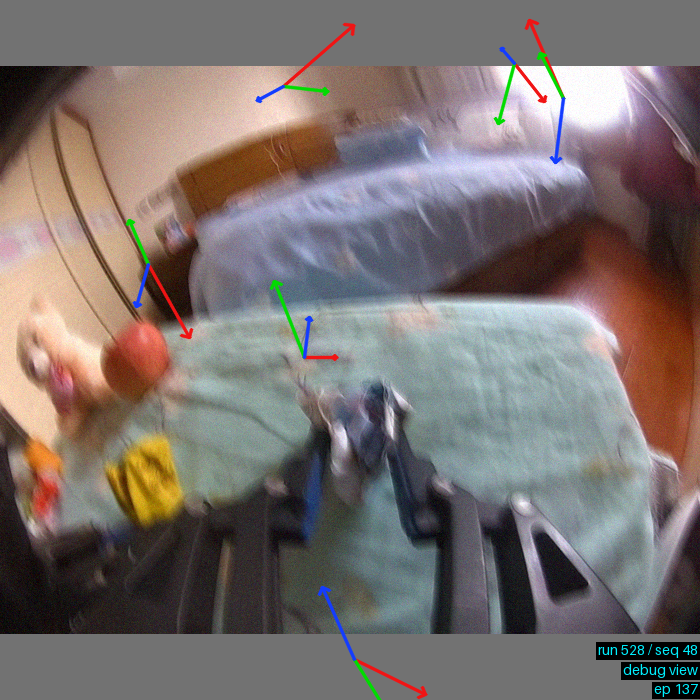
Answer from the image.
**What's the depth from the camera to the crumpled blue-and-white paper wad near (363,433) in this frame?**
The estimated depth of the crumpled blue-and-white paper wad near (363,433) from the camera is 104 mm.

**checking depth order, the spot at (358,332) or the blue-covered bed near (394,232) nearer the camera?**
From the camera's viewpoint, the closer of the spot at (358,332) and the blue-covered bed near (394,232) is the spot at (358,332).

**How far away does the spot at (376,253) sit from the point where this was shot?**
Relative to the camera, the spot at (376,253) sits at a depth of 419 mm.

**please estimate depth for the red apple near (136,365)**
Looking through the camera, the red apple near (136,365) is about 209 mm away.

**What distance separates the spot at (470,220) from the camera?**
From where the picture was taken, the spot at (470,220) is about 484 mm away.

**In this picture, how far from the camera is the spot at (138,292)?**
The distance from the camera to the spot at (138,292) is 1395 mm.

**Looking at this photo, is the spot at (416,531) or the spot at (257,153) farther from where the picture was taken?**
Of the pair the spot at (416,531) and the spot at (257,153), the one farther out is the spot at (257,153).

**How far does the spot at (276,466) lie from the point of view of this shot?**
Looking through the camera, the spot at (276,466) is about 145 mm away.

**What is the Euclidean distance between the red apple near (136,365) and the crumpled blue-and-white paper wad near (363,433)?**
The actual distance between the red apple near (136,365) and the crumpled blue-and-white paper wad near (363,433) is close to 252 mm.

